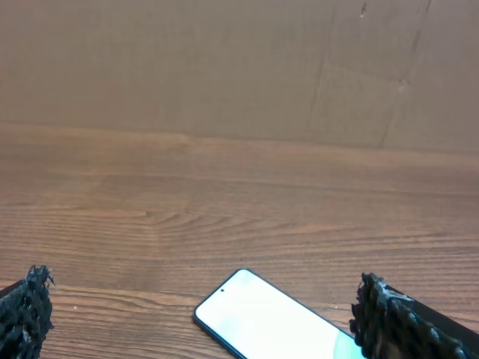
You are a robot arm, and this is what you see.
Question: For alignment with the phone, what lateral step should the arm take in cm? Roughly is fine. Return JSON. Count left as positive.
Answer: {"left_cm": -5}

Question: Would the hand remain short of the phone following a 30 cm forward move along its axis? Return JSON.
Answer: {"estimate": false}

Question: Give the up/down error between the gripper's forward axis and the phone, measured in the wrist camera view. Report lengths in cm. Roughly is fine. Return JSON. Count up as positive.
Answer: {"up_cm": -15}

